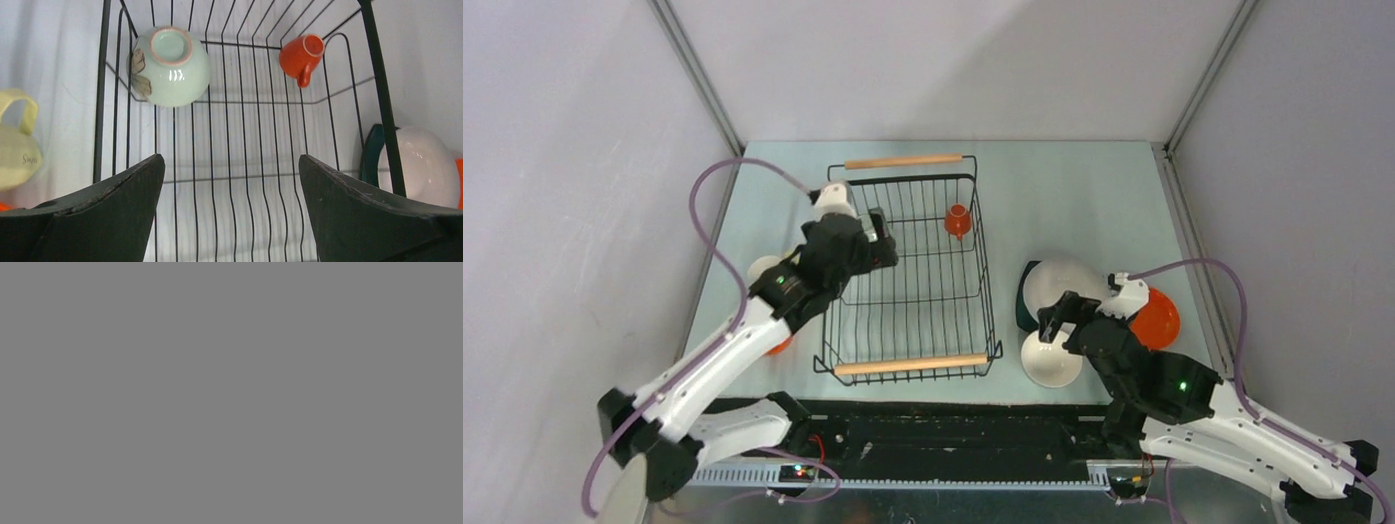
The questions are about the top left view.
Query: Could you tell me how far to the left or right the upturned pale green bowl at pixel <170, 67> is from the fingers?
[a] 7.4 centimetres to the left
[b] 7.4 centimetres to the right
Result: a
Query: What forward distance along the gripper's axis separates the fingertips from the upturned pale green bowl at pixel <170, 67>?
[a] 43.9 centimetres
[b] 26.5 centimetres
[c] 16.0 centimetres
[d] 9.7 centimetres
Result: c
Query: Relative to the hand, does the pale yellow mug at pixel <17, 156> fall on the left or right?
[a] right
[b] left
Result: b
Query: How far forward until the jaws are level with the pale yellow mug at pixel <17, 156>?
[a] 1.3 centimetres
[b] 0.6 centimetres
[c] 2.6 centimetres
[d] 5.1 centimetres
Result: d
